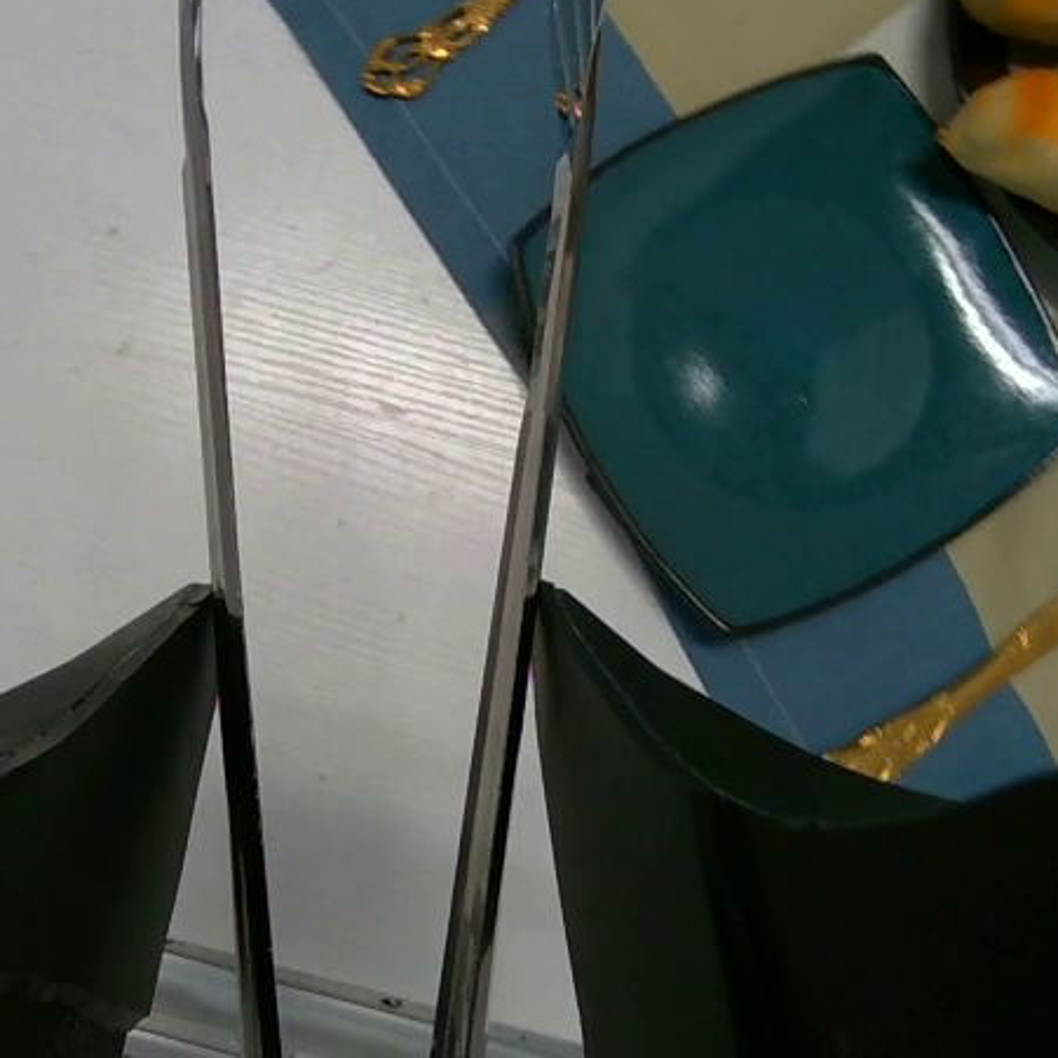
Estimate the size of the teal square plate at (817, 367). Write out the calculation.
Physical span ≈ 18.6 cm
Edge pixels: (670, 127), (910, 562)
Span in pixels = √((910 − 670)² + (562 − 127)²) = 497 px
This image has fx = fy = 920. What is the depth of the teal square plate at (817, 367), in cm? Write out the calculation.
Depth = focal length × physical span / span in pixels = 920 × 18.6 / 497 = 34.4 cm
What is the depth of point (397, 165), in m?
0.355
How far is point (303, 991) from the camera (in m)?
0.335
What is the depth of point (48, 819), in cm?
8.1
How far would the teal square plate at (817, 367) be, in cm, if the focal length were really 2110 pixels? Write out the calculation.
Depth = focal length × physical span / span in pixels = 2110 × 18.6 / 497 = 79.0 cm
